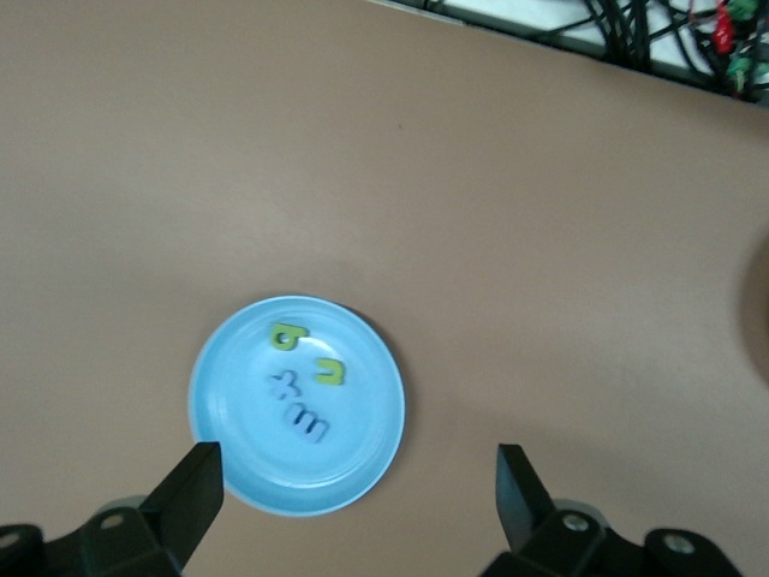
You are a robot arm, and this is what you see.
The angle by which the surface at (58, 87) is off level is 0°.
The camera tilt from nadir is 6°.
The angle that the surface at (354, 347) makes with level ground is 17°.
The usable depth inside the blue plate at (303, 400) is 2.0 cm.
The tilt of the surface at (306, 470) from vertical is 78°.
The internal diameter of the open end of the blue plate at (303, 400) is 19.0 cm.
